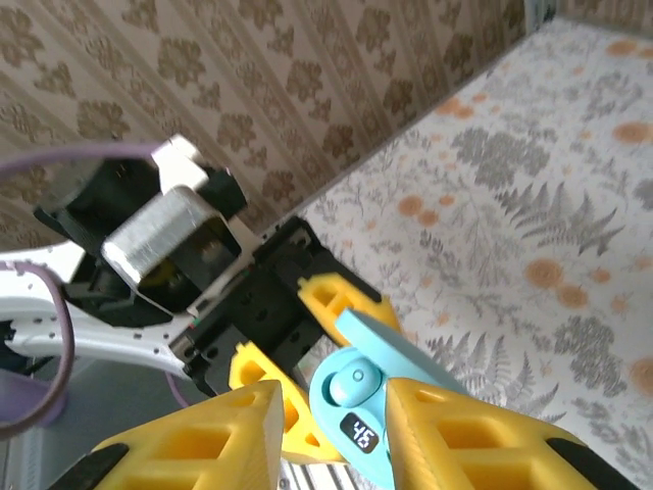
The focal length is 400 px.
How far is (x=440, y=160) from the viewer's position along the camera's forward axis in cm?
64.2

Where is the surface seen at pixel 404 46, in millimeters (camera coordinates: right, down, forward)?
(132, -349, 697)

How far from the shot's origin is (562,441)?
0.062 metres

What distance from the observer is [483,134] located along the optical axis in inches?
24.99

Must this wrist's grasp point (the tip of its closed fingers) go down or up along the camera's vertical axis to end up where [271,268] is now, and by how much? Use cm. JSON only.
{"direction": "up", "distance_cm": 2.3}

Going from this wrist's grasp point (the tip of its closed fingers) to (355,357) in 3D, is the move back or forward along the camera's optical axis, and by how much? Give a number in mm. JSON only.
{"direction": "forward", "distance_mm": 68}

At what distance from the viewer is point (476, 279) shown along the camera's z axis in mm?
506

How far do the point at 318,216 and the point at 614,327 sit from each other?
0.444 meters

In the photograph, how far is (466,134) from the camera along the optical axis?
650mm

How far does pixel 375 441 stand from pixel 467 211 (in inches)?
18.63

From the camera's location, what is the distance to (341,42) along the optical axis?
2.113 ft

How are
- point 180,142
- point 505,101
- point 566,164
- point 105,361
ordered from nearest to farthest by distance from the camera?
point 180,142 → point 566,164 → point 505,101 → point 105,361

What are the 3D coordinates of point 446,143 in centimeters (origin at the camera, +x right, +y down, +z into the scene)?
(19.3, -16.7, 65.8)

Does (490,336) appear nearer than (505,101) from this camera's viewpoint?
Yes

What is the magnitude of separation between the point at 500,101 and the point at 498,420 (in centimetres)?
69.5

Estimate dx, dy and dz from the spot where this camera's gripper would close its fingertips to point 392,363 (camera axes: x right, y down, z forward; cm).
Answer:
(1.9, 0.2, 3.4)

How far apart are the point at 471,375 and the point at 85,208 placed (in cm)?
41.1

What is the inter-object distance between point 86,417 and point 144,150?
0.670m

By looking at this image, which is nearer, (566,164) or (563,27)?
(566,164)

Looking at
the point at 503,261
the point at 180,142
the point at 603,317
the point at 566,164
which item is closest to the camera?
the point at 180,142

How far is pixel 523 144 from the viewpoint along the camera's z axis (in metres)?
0.589

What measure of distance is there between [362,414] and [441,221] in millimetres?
463

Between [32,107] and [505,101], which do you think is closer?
[32,107]

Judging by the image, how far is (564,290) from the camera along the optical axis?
17.87 inches

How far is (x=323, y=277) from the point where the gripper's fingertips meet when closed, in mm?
97

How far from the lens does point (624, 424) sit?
36.7 cm

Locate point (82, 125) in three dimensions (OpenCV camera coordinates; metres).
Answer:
(-0.346, -0.167, 0.552)
